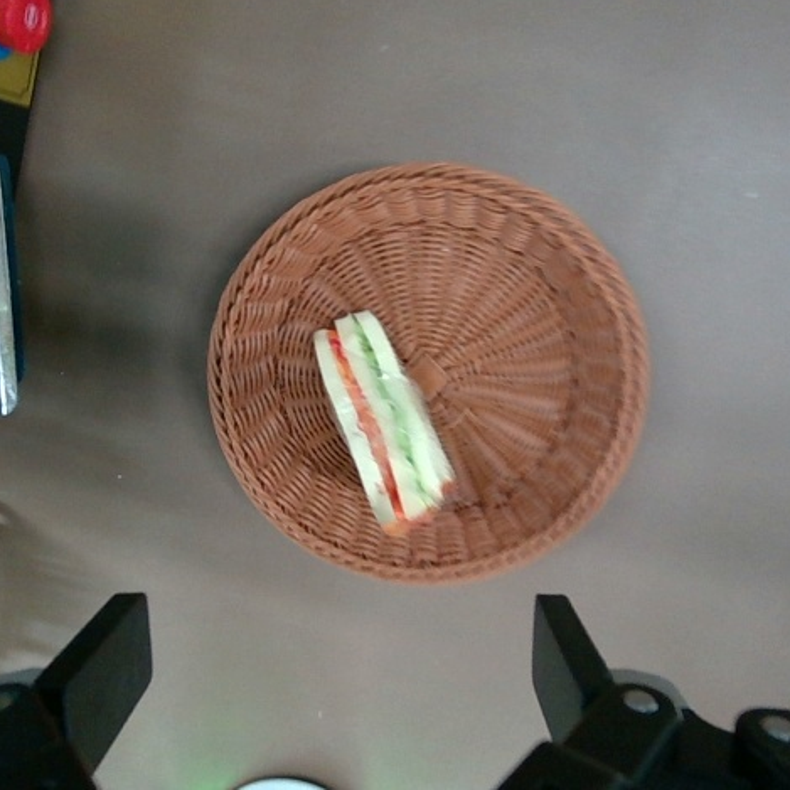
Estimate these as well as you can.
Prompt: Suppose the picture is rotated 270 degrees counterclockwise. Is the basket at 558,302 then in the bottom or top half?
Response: Bottom

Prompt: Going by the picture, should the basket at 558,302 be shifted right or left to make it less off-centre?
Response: Left

